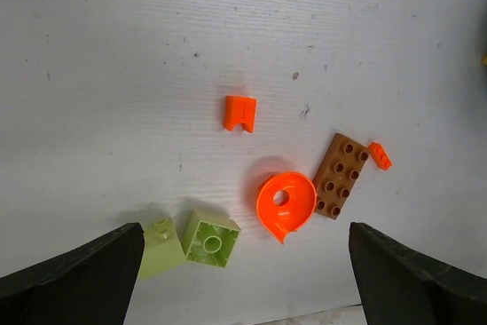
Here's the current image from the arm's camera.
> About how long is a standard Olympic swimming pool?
50 metres
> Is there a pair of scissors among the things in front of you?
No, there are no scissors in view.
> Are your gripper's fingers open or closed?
Open
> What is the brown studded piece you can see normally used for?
Building toy models
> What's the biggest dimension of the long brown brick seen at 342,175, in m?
Roughly 0.062 metres
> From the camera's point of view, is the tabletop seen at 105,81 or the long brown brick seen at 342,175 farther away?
The long brown brick
